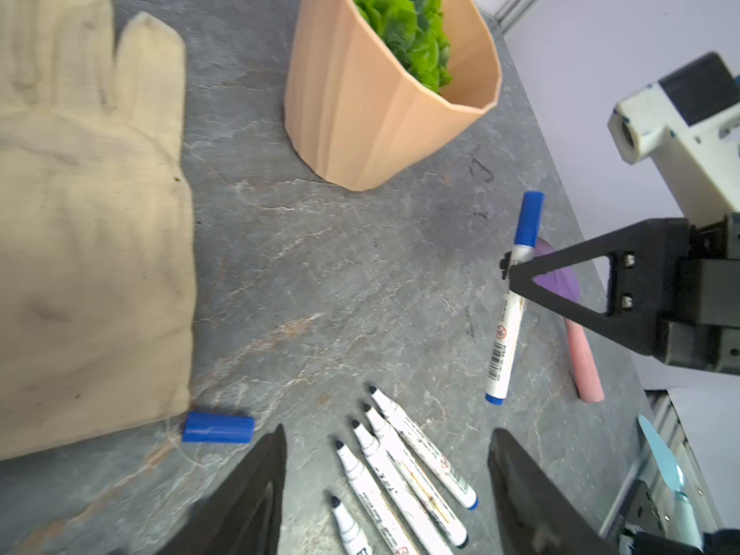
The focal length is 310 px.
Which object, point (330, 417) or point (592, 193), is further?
point (592, 193)

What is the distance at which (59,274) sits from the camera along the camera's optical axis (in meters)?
0.157

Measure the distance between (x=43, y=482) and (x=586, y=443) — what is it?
0.466 m

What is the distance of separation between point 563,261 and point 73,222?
10.50 inches

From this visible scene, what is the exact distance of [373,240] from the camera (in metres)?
0.274

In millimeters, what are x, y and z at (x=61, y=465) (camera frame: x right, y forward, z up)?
(-139, 146, -79)

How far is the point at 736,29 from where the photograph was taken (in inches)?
15.39

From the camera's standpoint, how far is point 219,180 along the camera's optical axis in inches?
8.56

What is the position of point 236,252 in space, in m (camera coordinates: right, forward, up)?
(-0.089, 0.211, 0.016)

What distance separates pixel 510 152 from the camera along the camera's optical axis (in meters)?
0.459

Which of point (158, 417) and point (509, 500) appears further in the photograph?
point (158, 417)

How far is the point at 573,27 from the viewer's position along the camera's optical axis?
527mm

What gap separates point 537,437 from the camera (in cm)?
32.1

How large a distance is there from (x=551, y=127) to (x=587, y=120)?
5.7cm

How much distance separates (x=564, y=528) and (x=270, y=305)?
186mm

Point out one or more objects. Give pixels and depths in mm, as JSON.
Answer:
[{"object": "capped pen", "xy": [502, 341], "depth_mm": 208}]

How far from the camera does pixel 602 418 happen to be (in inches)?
15.70
